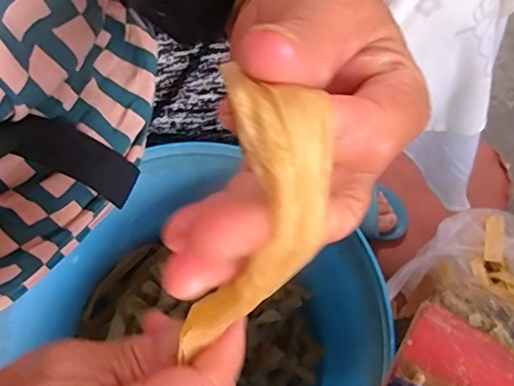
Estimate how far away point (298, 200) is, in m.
0.143
